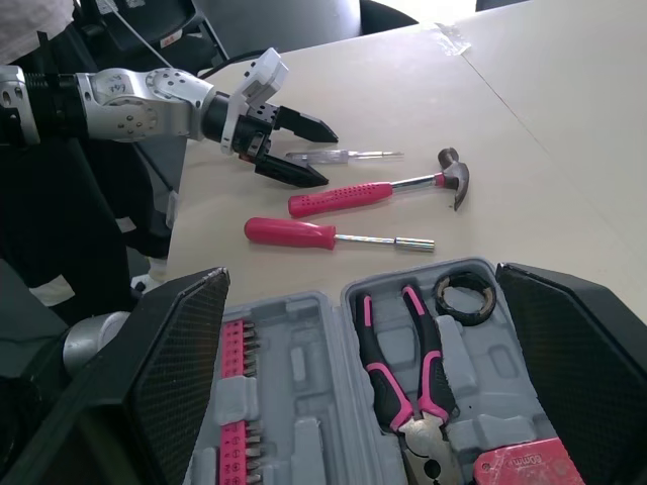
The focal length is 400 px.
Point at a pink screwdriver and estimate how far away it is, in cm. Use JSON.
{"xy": [264, 231], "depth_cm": 37.9}
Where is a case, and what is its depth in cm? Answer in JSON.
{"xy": [310, 389], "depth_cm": 26.9}
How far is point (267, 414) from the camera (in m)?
0.263
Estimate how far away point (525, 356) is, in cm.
9.0
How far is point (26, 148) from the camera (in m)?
0.372
